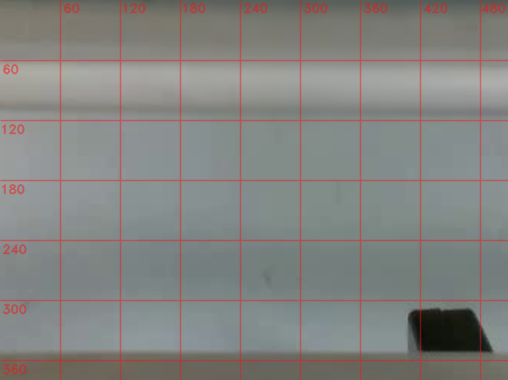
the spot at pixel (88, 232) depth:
268 mm
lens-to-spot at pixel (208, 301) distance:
262 mm
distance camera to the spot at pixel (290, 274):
263 mm
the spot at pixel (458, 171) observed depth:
267 mm
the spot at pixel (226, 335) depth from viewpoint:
260 mm
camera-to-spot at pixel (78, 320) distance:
263 mm
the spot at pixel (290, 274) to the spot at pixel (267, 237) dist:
13 mm
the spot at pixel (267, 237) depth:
265 mm
